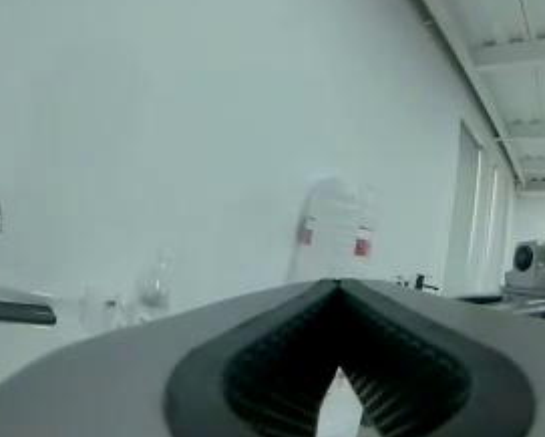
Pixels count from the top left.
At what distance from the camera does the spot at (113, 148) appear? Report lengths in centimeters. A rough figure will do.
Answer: ~72 cm
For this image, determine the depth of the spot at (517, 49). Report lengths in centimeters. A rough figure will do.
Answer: ~165 cm
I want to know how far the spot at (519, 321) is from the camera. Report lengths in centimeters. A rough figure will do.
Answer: ~7 cm
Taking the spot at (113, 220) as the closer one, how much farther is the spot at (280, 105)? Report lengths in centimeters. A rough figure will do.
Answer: ~26 cm
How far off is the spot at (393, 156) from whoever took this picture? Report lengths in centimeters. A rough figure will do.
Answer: ~150 cm
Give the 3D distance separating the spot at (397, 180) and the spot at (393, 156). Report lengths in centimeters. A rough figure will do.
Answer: ~14 cm
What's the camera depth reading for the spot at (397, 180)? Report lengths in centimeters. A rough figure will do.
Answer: ~156 cm
